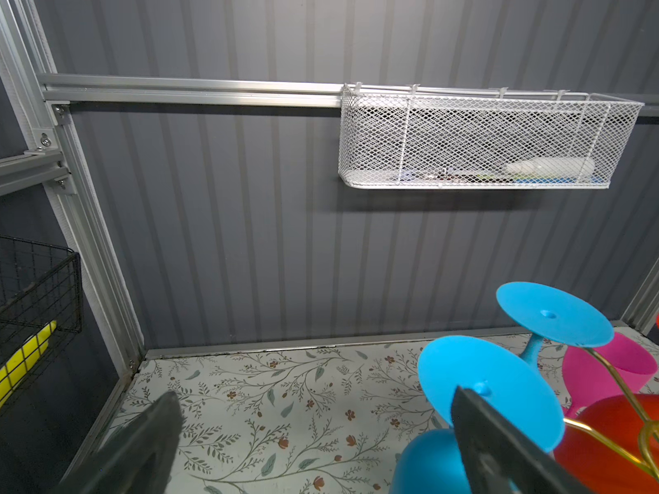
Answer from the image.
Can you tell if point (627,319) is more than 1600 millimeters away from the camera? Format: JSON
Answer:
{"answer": false}
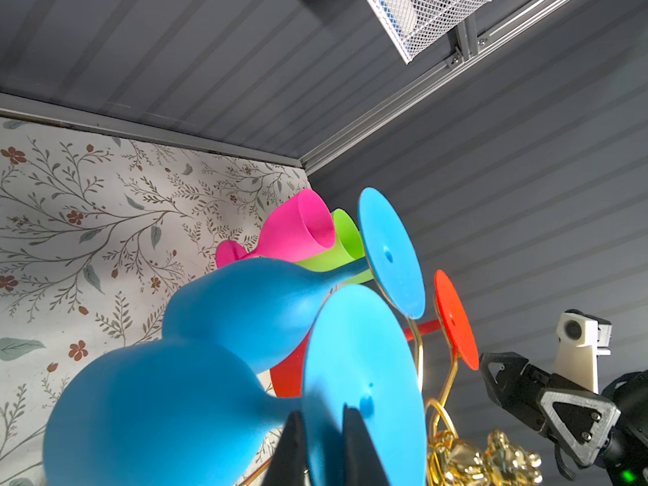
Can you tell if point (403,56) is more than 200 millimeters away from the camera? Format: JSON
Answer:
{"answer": true}
